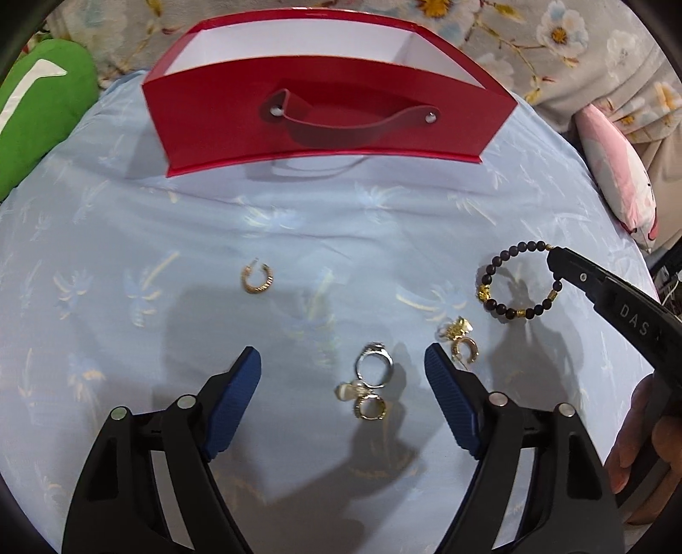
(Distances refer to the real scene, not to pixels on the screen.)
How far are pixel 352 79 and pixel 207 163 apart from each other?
13.3cm

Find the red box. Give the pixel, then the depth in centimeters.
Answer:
(323, 106), 16.5 centimeters

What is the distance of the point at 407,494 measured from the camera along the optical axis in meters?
0.10

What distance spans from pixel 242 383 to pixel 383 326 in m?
0.08

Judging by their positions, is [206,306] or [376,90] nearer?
[206,306]

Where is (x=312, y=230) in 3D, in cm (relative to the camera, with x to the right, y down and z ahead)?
(-1.8, -3.0, 16.8)

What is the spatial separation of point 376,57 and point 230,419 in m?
0.48

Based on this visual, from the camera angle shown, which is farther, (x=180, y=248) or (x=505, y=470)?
(x=180, y=248)

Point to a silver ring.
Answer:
(375,368)

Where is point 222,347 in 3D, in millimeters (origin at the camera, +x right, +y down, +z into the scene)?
(-62, 37, 124)

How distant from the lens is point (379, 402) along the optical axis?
12.4 cm

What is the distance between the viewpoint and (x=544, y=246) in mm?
147

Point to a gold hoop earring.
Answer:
[256, 279]

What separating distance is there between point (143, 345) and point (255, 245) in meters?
0.09

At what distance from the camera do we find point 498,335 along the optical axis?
154 millimetres

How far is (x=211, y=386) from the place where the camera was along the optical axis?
0.08 meters

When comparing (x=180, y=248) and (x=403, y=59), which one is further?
(x=403, y=59)

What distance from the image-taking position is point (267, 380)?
12.1 cm

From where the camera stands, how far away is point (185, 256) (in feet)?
0.47

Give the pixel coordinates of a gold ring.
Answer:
(369, 408)

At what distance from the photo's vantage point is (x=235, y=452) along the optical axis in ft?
0.33
